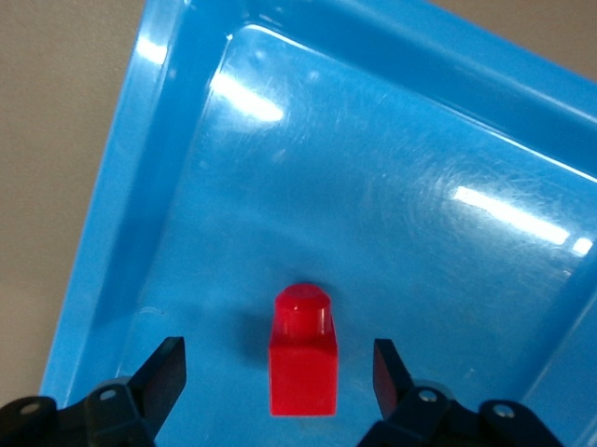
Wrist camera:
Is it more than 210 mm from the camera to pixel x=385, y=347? No
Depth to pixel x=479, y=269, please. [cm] Close to 17.9 cm.
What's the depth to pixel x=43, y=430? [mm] Maybe 97 mm.
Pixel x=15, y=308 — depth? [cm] Roughly 18.5 cm.
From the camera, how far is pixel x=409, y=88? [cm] I'd estimate 15.7 cm.
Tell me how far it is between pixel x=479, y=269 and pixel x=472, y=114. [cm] That's roughly 7.5 cm.
